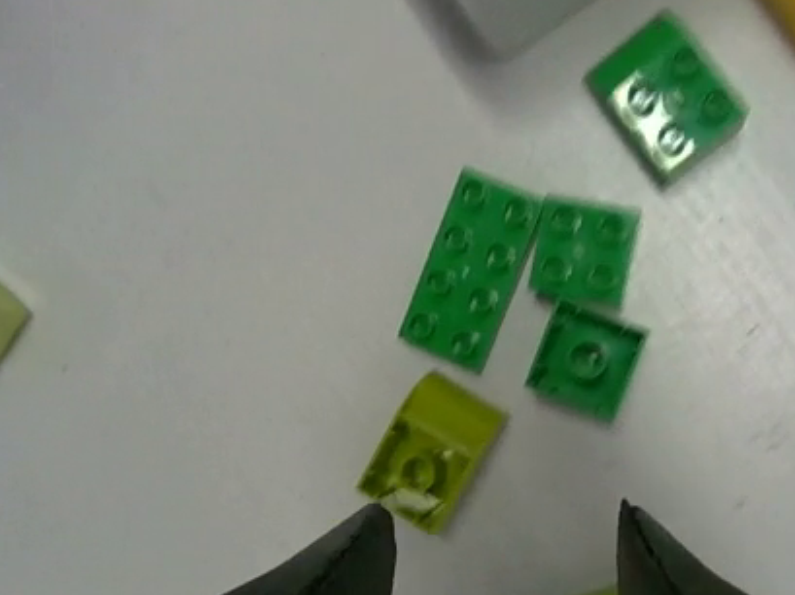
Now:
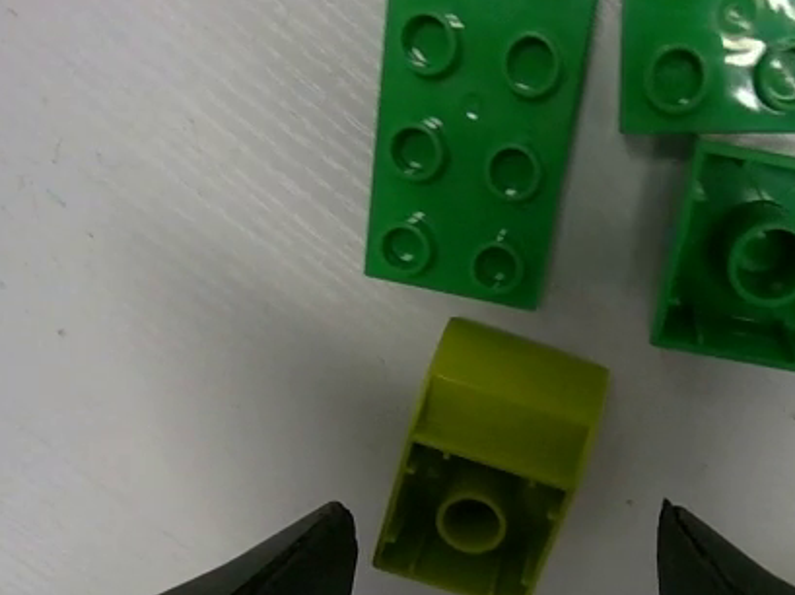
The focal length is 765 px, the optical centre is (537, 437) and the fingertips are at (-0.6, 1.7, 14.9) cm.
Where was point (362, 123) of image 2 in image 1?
[417, 268]
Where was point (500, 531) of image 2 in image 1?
[431, 479]
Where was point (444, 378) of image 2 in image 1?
[421, 389]
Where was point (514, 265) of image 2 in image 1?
[470, 343]
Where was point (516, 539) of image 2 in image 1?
[438, 484]
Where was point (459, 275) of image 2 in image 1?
[443, 342]
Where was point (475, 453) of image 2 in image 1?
[428, 427]
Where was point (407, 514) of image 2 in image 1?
[384, 457]
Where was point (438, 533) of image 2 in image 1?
[397, 479]
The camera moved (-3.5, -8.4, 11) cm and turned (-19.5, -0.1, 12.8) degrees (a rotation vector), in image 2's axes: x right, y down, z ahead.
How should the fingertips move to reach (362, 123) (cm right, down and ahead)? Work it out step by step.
Same point in image 1: (417, 268)
Lens distortion: small
Without the rotation = (417, 268) rotated by (19.5, 0.1, -12.8) degrees = (330, 0)
Disparity in y = 0 - 123 = -123 px
Pixels from centre = 0 - 437 = -437 px
Depth = (focal length × move down - pixels from centre × move ahead) / disparity = (765 × (-8.4) - (-437) × 11) / (-123) = (-6426 - (-4807)) / (-123) = -1619 / (-123) = 13.2 cm
Right of the camera = (x - centre x) × depth / focal length = (362 - 537) × 13.2 / 765 = -3.0 cm
Down from the camera = (y - centre y) × depth / focal length = (123 - 437) × 13.2 / 765 = -5.4 cm
Offset = (right, down, depth) - fingertips = (-3.0, -5.4, 13.2) - (-0.6, 1.7, 14.9) = (-2.4, -7.1, -1.7) cm
Would closing now pinch that exact spot? no
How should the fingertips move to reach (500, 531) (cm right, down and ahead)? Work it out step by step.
Same point in image 1: (431, 479)
Lens distortion: small
Without the rotation = (431, 479) rotated by (19.5, 0.1, -12.8) degrees = (411, 239)
Disparity in y = 239 - 531 = -292 px
Pixels from centre = 239 - 437 = -198 px
Depth = (focal length × move down - pixels from centre × move ahead) / disparity = (765 × (-8.4) - (-198) × 11) / (-292) = (-6426 - (-2178)) / (-292) = -4248 / (-292) = 14.5 cm
Right of the camera = (x - centre x) × depth / focal length = (500 - 537) × 14.5 / 765 = -0.7 cm
Down from the camera = (y - centre y) × depth / focal length = (531 - 437) × 14.5 / 765 = 1.8 cm
Offset = (right, down, depth) - fingertips = (-0.7, 1.8, 14.5) - (-0.6, 1.7, 14.9) = (-0.1, 0.1, -0.4) cm
Would closing now pinch that exact spot? yes
